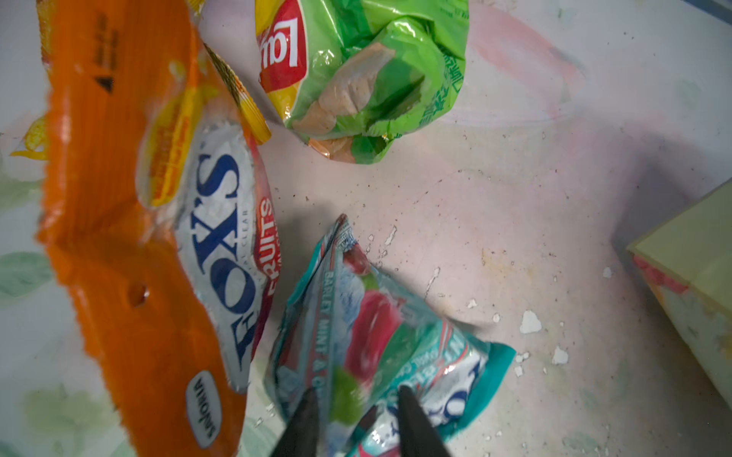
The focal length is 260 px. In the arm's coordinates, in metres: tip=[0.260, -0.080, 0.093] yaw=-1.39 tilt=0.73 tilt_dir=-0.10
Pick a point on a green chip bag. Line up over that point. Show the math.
Green chip bag: at (368, 79)
Going straight down, the gripper lands at: (328, 354)
Offset right in the picture ≈ 0.001 m
Offset up in the picture ≈ 0.116 m
Picture right, in the arm's axes = (cos(yaw), sin(yaw)) = (cos(-1.39), sin(-1.39)) = (0.180, -0.984)
Picture up, in the arm's axes = (-sin(yaw), cos(yaw)) = (0.984, 0.180)
Move = offset right × picture right + offset up × picture up = 0.001 × (0.180, -0.984) + 0.116 × (0.984, 0.180) = (0.114, 0.020) m
Goal = tip + move = (0.260, -0.080) + (0.114, 0.020) = (0.374, -0.060) m
Length of the move = √(0.114² + 0.020²) = 0.116 m
Lined up before moving (within 0.02 m)? 0.116 ≥ 0.02, so no
